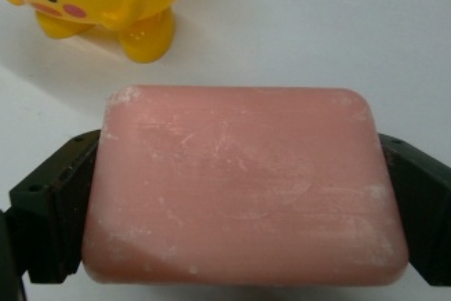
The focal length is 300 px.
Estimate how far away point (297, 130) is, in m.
0.079
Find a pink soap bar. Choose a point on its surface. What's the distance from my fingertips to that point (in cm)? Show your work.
Where the fingertips would meet: pixel (231, 152), depth ~ 11.2 cm
Pink soap bar: pixel (243, 199), depth ~ 7.1 cm
Ahead = object depth - fingertip depth = 7.1 - 11.2 = -4.1 cm
Right of the fingertips ~ 0.0 cm
Down from the fingertips ~ 0.9 cm
Straight-line distance = sqrt(ahead**2 + right**2 + down**2) = sqrt((-4.1)**2 + 0.0**2 + 0.9**2) = 4.2 cm
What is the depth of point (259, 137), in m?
0.078
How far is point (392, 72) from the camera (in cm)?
15.1
